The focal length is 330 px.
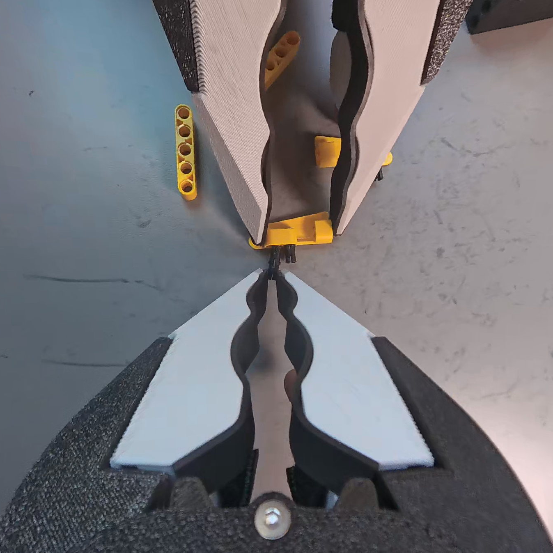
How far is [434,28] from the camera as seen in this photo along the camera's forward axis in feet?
0.353

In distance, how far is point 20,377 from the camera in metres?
0.139

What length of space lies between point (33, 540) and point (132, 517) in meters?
0.017

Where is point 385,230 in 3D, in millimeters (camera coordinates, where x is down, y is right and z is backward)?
(-22, 54, -167)

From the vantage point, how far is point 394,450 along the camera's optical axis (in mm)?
63

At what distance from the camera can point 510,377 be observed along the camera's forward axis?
16.8cm

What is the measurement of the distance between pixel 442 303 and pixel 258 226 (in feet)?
0.333

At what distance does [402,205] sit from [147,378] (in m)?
0.144

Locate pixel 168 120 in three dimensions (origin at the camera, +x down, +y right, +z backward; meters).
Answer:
(-0.070, -0.050, -0.159)

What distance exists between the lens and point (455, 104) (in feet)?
0.584

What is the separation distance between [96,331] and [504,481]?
151 mm

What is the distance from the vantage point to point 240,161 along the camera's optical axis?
121 millimetres

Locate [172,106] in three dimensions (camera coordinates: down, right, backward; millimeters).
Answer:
(-77, -48, -160)

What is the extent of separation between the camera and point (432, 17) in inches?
4.17

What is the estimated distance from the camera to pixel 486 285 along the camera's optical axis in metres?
0.171

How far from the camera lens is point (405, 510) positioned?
0.173 feet
